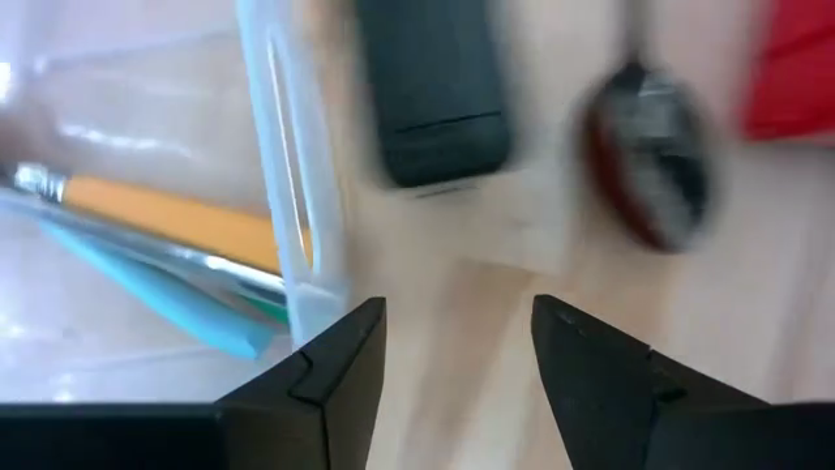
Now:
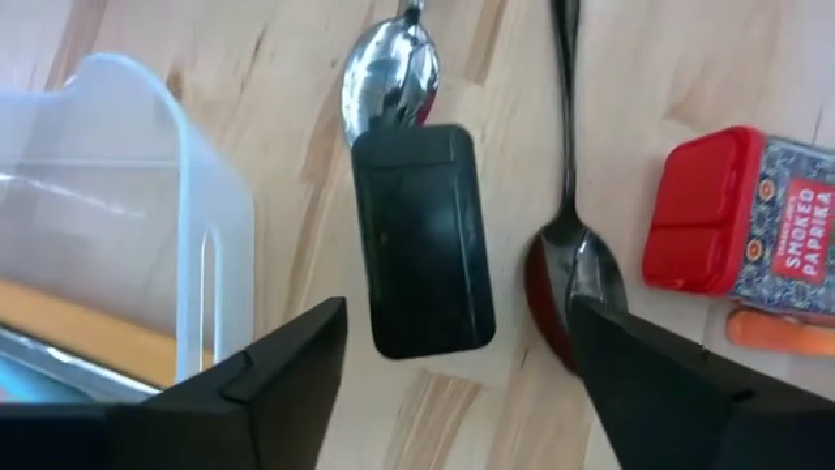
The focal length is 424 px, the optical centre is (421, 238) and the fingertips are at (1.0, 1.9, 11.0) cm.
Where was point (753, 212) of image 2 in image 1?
out of view
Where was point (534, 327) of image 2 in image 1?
[594, 198]
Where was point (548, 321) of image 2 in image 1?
[612, 183]
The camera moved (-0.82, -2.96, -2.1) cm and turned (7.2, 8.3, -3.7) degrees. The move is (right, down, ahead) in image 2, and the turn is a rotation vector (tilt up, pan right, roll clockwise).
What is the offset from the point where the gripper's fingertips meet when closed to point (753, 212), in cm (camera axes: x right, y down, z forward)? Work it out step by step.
Match in image 1: out of view, so can't triangulate
Depth by eye ≈ 15.2 cm
Right of the camera ≈ 12.1 cm
Down from the camera ≈ -1.0 cm
From the fingertips = (right, down, depth) - fingertips = (12.1, -1.0, 15.2) - (1.0, 1.9, 11.0) = (11.1, -2.9, 4.2) cm
If I closed now, would that point be between the fingertips? no
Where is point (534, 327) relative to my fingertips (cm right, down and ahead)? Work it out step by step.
Match in image 1: (594, 198)
Lens distortion: small
Corrected for the turn = (594, 198) rotated by (-7.2, -8.3, 3.7) degrees = (526, 261)
Disparity in y = 261 - 327 = -66 px
Pixels from centre = 261 - 238 = 23 px
Depth = (focal length · move down - pixels from centre · move ahead) / disparity = (424 · (-2.96) - 23 · (-2.1)) / (-66) = (-1255.04 - (-48.3)) / (-66) = -1206.74 / (-66) = 18.3 cm
Right of the camera = (x - centre x) · depth / focal length = (534 - 421) · 18.3 / 424 = 4.9 cm
Down from the camera = (y - centre y) · depth / focal length = (327 - 238) · 18.3 / 424 = 3.8 cm
From the fingertips = (right, down, depth) - fingertips = (4.9, 3.8, 18.3) - (1.0, 1.9, 11.0) = (3.9, 1.9, 7.3) cm
If I closed now, would that point be between the fingertips? no
